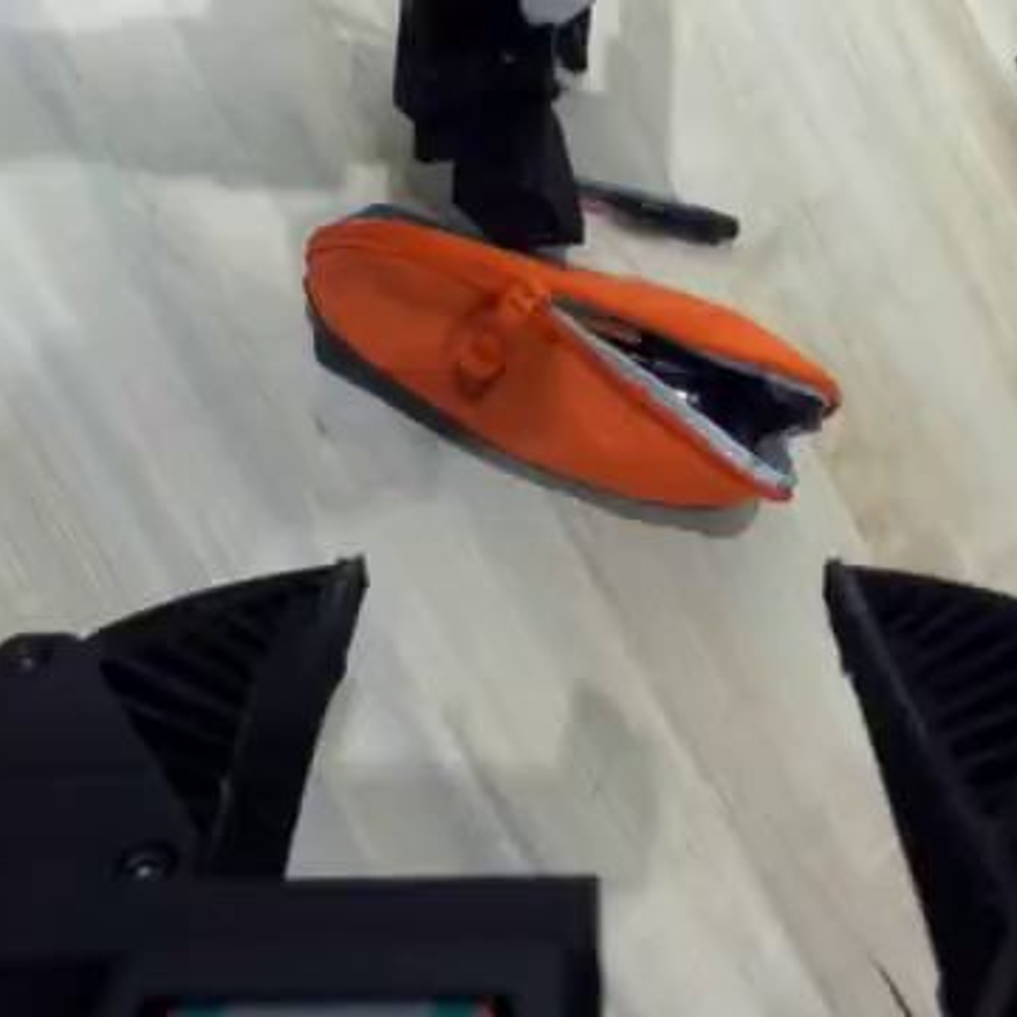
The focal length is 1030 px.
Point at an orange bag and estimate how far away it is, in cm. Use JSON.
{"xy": [608, 377], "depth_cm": 41.2}
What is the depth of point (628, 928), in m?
0.47
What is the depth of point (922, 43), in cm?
58.3
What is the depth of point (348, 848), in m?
0.43
